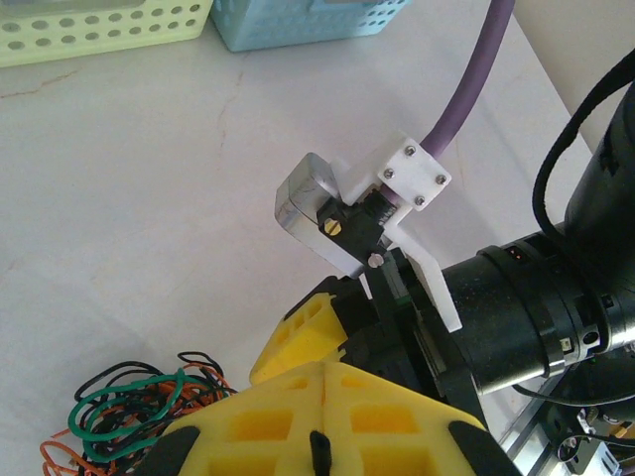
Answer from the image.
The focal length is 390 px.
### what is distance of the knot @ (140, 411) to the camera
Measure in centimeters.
about 22 cm

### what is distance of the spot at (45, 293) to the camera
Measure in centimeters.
about 23 cm

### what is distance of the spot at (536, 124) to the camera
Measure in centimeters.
about 55 cm

